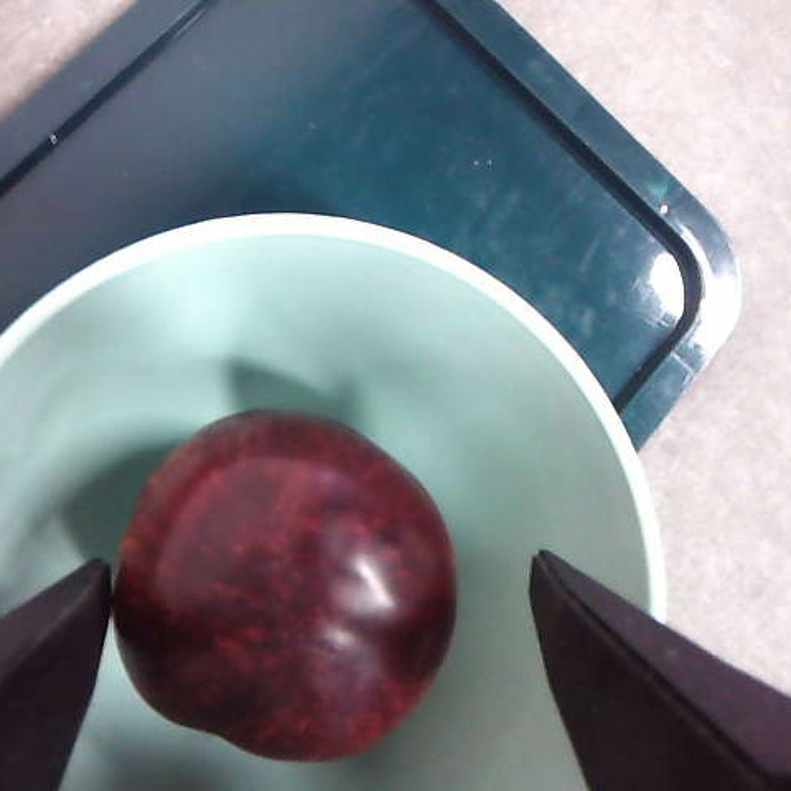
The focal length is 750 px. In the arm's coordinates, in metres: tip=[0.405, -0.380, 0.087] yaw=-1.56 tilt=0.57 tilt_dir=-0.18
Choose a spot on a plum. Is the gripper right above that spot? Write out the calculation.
Plum: at (320, 566)
Spot straight below the gripper: (329, 576)
Offset right in the picture: about -0.003 m
Offset up in the picture: about 0.002 m
Picture right, in the arm's axes = (cos(yaw), sin(yaw)) = (cos(-1.56), sin(-1.56)) = (0.011, -1.000)
Picture up, in the arm's axes = (-sin(yaw), cos(yaw)) = (1.000, 0.011)
Move = offset right * picture right + offset up * picture up = -0.003 * (0.011, -1.000) + 0.002 * (1.000, 0.011) = (0.002, 0.003) m
New position = tip + move = (0.405, -0.380) + (0.002, 0.003) = (0.407, -0.377) m
Length of the move = sqrt(0.002^2 + 0.003^2) = 0.004 m
Lined up (within 0.02 m)? 0.004 < 0.02, so yes
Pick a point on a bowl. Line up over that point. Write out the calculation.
Bowl: at (526, 379)
Spot straight below the gripper: (329, 576)
Offset right in the picture: about 0.037 m
Offset up in the picture: about 0.035 m
Picture right, in the arm's axes = (cos(yaw), sin(yaw)) = (cos(-1.56), sin(-1.56)) = (0.011, -1.000)
Picture up, in the arm's axes = (-sin(yaw), cos(yaw)) = (1.000, 0.011)
Move = offset right * picture right + offset up * picture up = 0.037 * (0.011, -1.000) + 0.035 * (1.000, 0.011) = (0.035, -0.037) m
New position = tip + move = (0.405, -0.380) + (0.035, -0.037) = (0.440, -0.417) m
Length of the move = sqrt(0.035^2 + (-0.037)^2) = 0.051 m
Lined up to begin with (within 0.02 m)? 0.051 >= 0.02, so no
